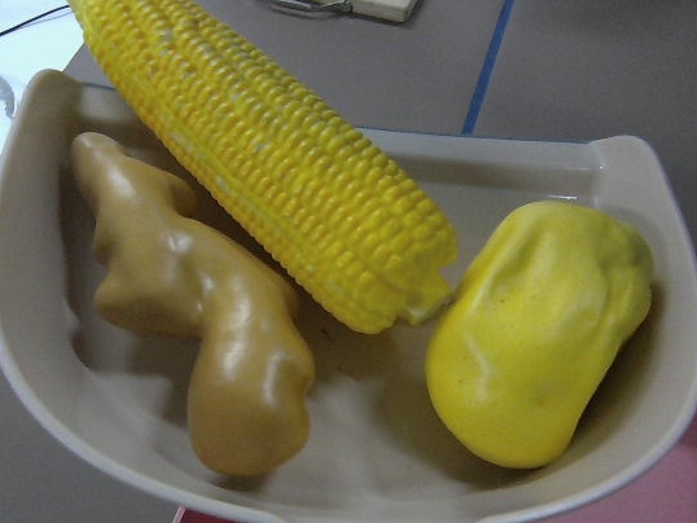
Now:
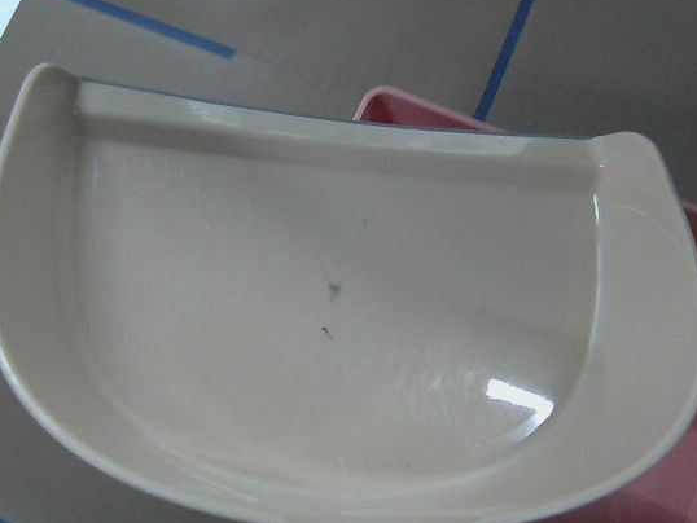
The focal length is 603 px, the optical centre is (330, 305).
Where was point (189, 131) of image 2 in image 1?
hidden
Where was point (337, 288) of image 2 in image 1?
hidden
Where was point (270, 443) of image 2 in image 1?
[206, 487]
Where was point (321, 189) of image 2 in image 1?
hidden
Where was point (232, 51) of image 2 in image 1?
hidden
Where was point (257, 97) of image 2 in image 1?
hidden
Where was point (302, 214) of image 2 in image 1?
hidden
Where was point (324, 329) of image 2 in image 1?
hidden
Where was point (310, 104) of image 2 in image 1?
hidden
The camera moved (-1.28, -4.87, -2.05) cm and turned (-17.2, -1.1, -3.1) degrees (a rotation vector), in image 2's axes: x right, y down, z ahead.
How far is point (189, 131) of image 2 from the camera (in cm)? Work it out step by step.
Same point in image 1: hidden, so can't triangulate
Estimated depth ≈ 22.9 cm
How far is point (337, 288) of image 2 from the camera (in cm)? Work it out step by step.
Same point in image 1: hidden, so can't triangulate
Estimated depth ≈ 22.3 cm
